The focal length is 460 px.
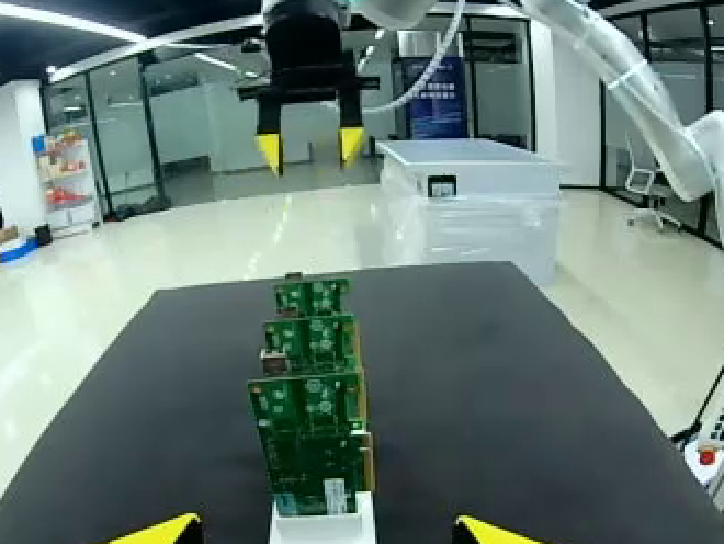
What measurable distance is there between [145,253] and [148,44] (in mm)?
3030

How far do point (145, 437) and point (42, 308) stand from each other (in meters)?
3.43

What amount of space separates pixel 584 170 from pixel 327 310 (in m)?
5.61

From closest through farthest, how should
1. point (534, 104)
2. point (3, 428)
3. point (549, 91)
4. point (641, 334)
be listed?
point (3, 428)
point (641, 334)
point (549, 91)
point (534, 104)

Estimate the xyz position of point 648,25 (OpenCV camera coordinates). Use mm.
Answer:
(3172, -2928, 3919)

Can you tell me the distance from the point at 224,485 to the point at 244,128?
18.455ft

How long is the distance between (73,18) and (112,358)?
14.449 feet

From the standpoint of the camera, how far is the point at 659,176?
4200mm

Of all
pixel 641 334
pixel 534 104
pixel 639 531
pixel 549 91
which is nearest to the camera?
pixel 639 531

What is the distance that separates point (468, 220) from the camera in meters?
2.44

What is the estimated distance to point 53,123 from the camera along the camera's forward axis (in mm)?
5003

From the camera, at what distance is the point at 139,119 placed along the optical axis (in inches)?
204.44

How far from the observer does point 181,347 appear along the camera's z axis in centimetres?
63.1

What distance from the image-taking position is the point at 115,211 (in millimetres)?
5308

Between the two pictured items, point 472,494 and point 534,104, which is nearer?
point 472,494

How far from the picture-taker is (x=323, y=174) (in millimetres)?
5514

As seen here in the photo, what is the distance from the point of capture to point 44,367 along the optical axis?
7.035ft

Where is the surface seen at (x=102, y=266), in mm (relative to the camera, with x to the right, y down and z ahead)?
(-2344, -129, 3738)

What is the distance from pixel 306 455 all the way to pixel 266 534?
0.11m

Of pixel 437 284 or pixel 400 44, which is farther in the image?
pixel 400 44

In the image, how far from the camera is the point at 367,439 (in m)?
0.27

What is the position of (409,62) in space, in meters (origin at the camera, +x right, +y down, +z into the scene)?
(0.549, -2.425, 4.914)
